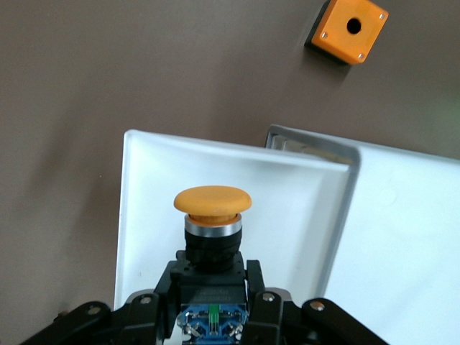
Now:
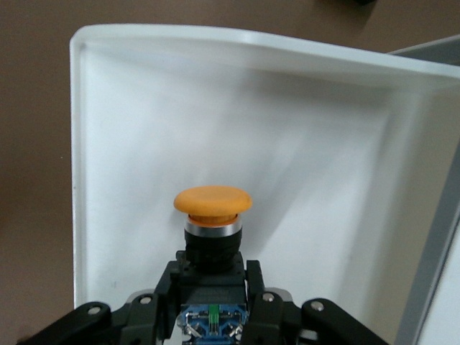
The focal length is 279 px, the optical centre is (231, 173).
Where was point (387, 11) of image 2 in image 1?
[362, 70]
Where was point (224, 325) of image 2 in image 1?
moved
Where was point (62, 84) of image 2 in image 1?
[104, 122]
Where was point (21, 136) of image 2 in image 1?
[73, 159]
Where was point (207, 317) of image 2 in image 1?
moved
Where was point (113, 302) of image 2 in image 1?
[139, 285]
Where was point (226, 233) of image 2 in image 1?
moved
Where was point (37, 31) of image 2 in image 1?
[90, 85]
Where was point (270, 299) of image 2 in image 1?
on the gripper
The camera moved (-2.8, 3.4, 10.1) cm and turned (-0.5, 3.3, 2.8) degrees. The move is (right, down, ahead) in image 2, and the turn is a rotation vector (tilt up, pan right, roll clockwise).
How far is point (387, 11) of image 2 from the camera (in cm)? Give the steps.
Same point in image 1: (362, 70)
Lens distortion: small
Without the rotation = (362, 70) rotated by (0.5, -3.3, -2.8) degrees = (338, 64)
Parallax in y = 64 − 11 = 53 px
Pixels from centre = 64 − 173 = -109 px
Depth = (focal length × move down − pixels from centre × move ahead) / parallax = (279 × 3.4 − (-109) × 10.1) / 53 = (948.6 − (-1100.9)) / 53 = 2049.5 / 53 = 38.7 cm
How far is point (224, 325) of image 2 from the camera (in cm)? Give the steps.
Same point in image 1: it moved, so can't triangulate
Depth ≈ 14.2 cm
